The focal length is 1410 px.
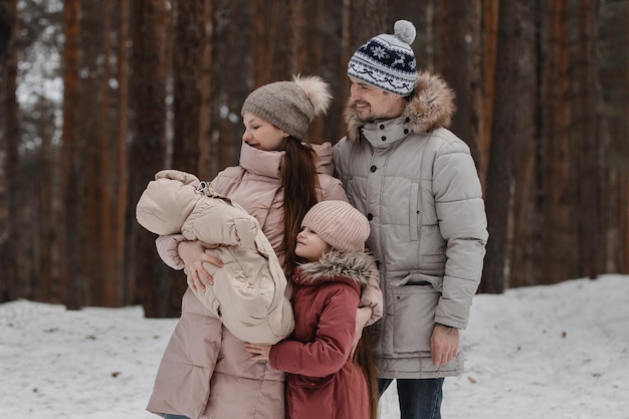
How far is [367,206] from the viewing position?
619 centimetres

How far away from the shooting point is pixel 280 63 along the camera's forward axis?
3216 centimetres

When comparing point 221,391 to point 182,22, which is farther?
point 182,22

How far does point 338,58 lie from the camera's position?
34.8 metres

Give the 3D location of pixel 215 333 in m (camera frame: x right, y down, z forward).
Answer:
(-0.40, 0.50, 5.65)

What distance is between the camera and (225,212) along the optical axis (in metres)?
5.20

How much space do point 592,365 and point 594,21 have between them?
12.7m

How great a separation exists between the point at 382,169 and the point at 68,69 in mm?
15243

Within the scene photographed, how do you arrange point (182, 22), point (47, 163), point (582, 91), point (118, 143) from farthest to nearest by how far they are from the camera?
point (47, 163), point (118, 143), point (582, 91), point (182, 22)

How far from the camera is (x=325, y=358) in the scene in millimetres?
5262

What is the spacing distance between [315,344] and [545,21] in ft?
91.9

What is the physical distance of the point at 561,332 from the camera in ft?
51.3

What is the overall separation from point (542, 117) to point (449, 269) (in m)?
23.4

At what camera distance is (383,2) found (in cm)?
1419

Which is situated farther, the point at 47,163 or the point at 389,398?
the point at 47,163

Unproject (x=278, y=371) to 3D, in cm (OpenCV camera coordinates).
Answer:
(-14, 65, 564)

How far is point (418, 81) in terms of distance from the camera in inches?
246

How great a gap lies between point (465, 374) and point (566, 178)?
13.1m

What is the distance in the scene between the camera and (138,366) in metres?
12.8

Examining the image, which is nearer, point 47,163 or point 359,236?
point 359,236

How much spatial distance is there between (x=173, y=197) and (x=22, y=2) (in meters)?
30.2

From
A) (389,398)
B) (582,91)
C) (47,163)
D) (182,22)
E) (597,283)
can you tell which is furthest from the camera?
(47,163)

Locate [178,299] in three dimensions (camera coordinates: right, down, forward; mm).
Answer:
(-1525, 1013, 15758)
